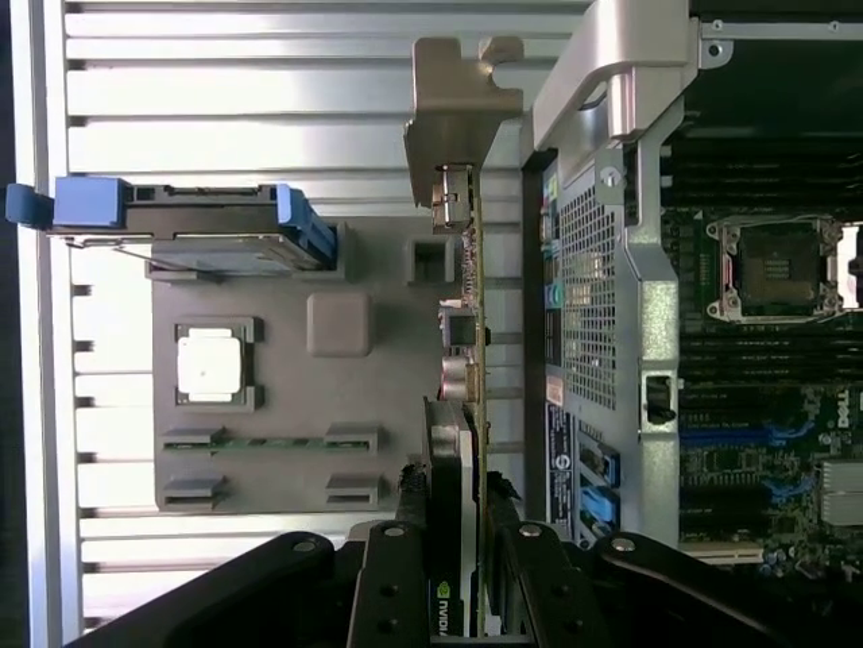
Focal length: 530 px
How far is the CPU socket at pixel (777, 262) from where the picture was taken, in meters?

Around 0.369 meters

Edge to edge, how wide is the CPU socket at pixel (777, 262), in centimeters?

Around 8.3 centimeters

